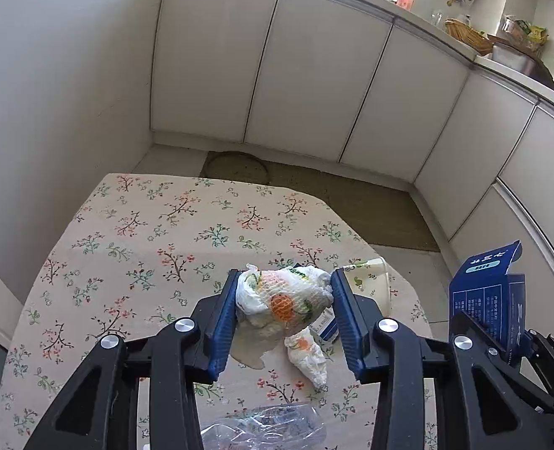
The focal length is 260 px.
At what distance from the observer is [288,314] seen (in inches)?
3.97

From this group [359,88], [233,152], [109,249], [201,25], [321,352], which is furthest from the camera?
[233,152]

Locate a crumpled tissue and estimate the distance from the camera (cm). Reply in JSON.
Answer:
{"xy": [282, 307], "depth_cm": 10.1}

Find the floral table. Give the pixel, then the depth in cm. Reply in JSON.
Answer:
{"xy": [142, 242], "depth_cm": 34.0}

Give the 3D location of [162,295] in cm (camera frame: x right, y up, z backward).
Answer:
(-14.7, -9.1, -30.0)

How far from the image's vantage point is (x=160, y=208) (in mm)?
395

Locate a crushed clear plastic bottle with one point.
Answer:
[258, 438]

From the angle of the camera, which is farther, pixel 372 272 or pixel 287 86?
pixel 287 86

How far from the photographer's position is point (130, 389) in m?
0.058

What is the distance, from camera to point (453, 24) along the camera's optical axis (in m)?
0.650

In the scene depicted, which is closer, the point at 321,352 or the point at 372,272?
the point at 321,352

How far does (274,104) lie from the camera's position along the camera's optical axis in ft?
2.850

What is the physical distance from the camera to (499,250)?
0.129m

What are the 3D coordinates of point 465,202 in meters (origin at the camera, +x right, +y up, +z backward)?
(0.693, 0.076, -0.768)

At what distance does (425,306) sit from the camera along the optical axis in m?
0.710

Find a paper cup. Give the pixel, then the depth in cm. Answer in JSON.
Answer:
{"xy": [366, 275], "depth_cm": 34.0}

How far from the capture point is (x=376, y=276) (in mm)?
333

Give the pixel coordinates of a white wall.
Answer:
[50, 86]

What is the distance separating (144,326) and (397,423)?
0.304 meters

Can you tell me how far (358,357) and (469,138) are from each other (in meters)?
1.048

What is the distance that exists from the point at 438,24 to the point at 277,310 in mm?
1535

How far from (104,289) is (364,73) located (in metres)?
0.961
